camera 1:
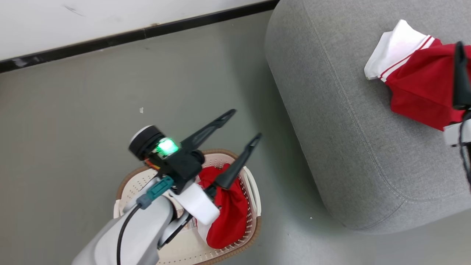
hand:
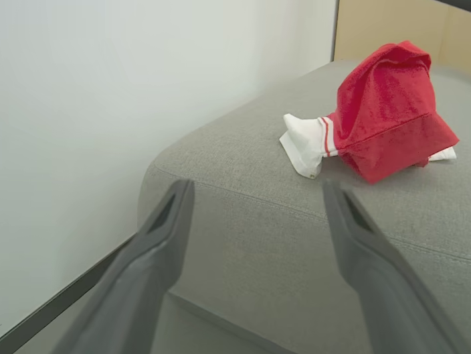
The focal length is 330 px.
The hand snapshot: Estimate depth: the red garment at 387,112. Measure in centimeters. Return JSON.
{"answer_cm": 36.2}
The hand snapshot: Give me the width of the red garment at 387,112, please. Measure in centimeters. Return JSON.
{"answer_cm": 11.2}
